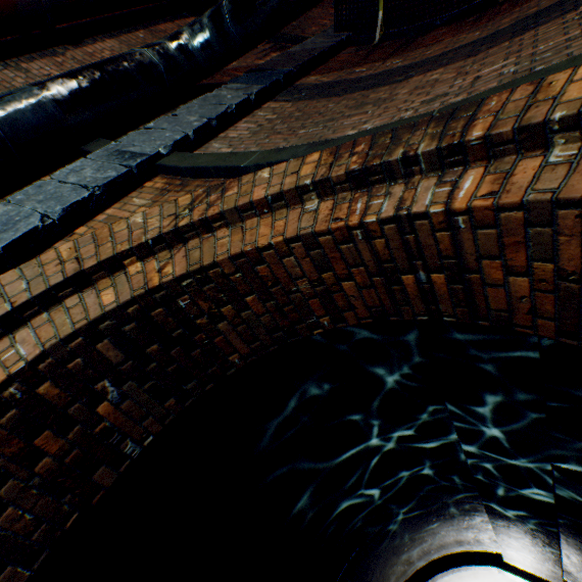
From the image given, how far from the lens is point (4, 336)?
5.96 ft

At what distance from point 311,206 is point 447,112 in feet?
2.74

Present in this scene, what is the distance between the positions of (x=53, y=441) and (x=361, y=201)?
6.71 ft

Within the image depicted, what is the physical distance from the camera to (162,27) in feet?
19.7

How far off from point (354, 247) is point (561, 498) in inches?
168

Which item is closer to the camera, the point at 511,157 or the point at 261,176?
the point at 511,157

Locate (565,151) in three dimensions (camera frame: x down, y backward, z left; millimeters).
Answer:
(-504, -1131, -988)

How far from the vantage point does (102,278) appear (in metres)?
2.00

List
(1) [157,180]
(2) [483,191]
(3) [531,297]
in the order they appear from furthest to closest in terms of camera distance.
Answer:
(1) [157,180]
(3) [531,297]
(2) [483,191]

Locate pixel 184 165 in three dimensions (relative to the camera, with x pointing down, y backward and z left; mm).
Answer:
(-1125, -2894, 950)

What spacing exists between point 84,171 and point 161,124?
1070 mm

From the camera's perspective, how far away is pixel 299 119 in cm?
342

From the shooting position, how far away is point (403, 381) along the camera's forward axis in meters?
3.42

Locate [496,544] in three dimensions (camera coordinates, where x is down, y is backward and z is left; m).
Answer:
(4.40, -5.82, -3.60)

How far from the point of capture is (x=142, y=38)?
564cm

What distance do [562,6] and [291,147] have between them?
2.73 m

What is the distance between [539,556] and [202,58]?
28.3 ft

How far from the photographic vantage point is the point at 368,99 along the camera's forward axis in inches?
126

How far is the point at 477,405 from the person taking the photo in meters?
3.07

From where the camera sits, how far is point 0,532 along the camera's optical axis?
5.48ft

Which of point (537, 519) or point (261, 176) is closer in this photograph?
point (261, 176)

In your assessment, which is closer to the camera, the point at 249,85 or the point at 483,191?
the point at 483,191

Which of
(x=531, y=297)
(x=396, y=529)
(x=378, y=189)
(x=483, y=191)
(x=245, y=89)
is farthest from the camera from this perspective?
(x=396, y=529)
